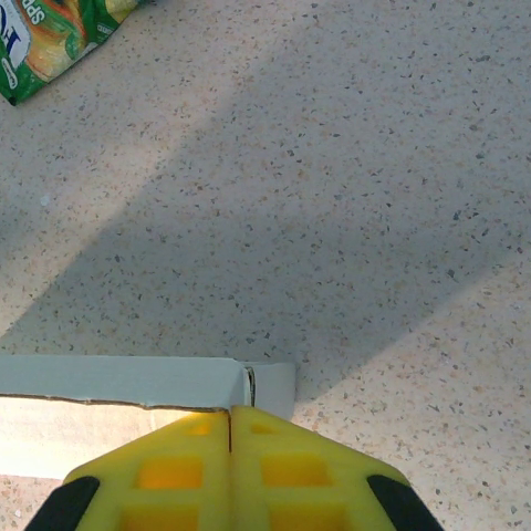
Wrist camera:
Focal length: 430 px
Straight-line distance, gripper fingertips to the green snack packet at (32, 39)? about 31.4 cm
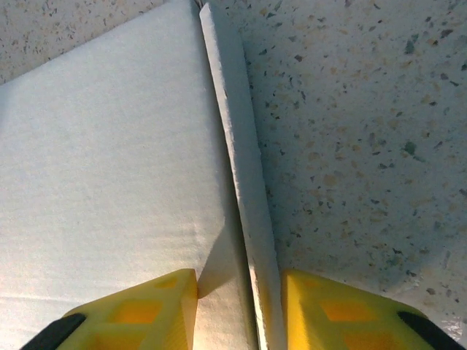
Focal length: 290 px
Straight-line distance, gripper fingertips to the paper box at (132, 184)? about 5.1 cm
